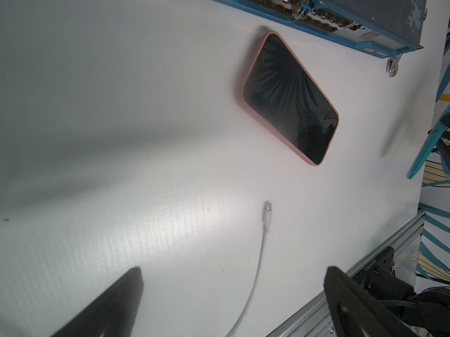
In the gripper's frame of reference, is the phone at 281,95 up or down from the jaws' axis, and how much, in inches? 2.4 in up
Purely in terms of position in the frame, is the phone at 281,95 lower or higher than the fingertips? higher
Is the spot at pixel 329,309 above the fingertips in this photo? no
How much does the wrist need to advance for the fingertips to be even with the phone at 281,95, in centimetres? 14.2 cm
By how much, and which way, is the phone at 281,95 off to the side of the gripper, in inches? 2.0 in right
